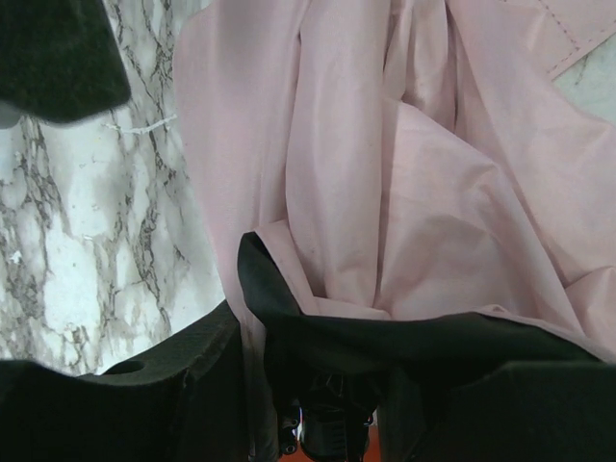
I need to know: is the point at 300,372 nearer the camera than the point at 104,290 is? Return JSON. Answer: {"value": true}
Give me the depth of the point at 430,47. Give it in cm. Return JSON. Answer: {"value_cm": 12.2}
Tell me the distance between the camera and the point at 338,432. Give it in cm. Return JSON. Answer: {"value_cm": 9.5}
